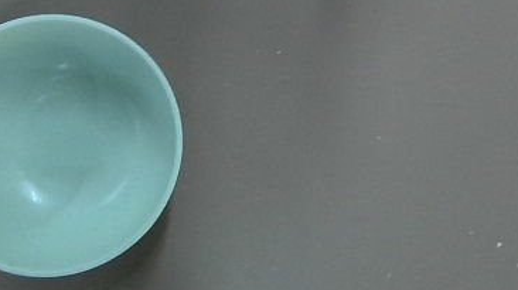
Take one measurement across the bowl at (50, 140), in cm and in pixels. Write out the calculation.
Physical size ≈ 13.5 cm
Edge pixels: (48, 14), (48, 276)
Apparent size = 276 - 14 = 262 px
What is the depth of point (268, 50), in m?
0.41
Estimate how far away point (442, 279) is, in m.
0.41
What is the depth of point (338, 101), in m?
0.41
